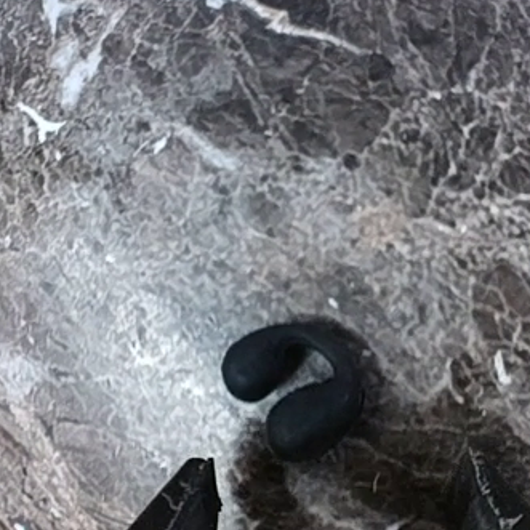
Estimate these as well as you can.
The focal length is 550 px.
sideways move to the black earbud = left 0.003 m
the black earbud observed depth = 0.093 m
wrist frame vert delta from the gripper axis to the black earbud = up 0.014 m
